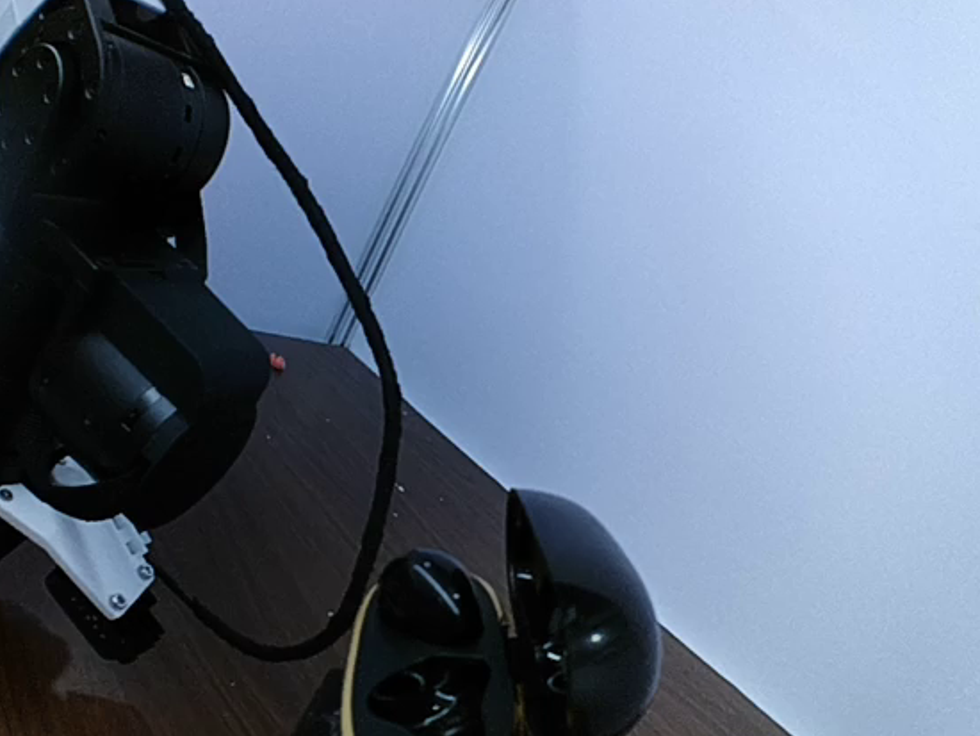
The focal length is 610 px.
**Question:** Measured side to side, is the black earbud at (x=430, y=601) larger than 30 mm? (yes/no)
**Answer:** No.

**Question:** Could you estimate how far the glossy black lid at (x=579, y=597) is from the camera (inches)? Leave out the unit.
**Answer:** 2.9

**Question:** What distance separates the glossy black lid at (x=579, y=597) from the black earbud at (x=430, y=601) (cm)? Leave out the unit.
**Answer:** 2.3

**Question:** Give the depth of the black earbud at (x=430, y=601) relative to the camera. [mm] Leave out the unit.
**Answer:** 85

